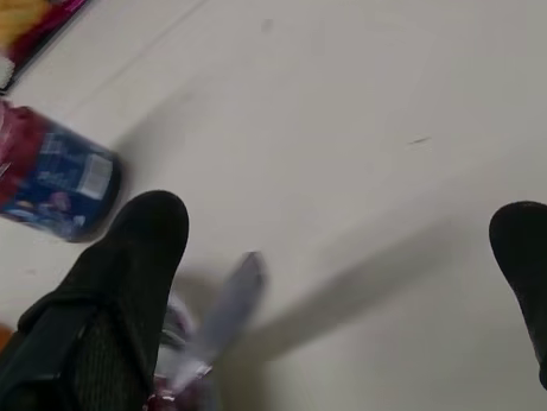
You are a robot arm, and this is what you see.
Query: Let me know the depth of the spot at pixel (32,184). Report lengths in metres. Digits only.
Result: 0.236
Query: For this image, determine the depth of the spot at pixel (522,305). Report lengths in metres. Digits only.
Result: 0.088
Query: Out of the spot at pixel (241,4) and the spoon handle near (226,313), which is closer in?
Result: spoon handle near (226,313)
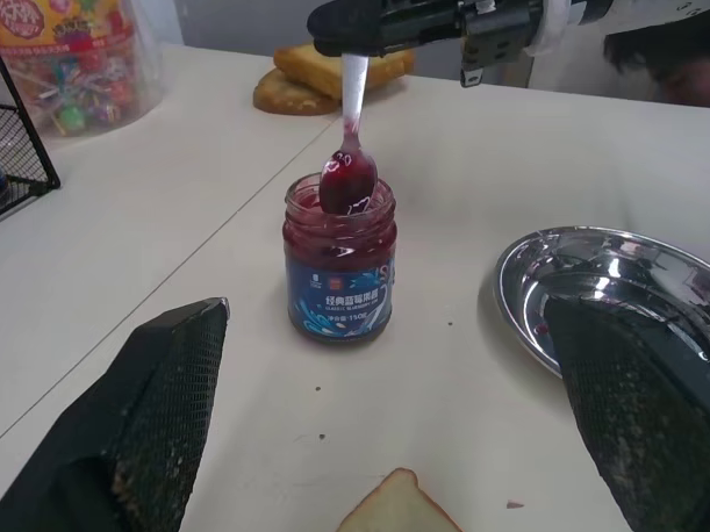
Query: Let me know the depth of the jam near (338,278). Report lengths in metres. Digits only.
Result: 0.214
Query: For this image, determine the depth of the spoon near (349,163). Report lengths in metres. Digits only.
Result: 0.211
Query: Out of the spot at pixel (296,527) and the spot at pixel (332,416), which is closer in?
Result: spot at pixel (296,527)
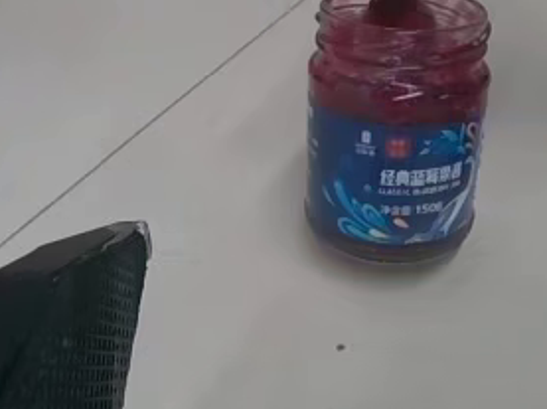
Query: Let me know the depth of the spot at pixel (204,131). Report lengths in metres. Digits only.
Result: 0.325
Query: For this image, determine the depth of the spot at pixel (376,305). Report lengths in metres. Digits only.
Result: 0.249
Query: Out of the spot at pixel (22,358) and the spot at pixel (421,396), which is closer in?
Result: spot at pixel (22,358)
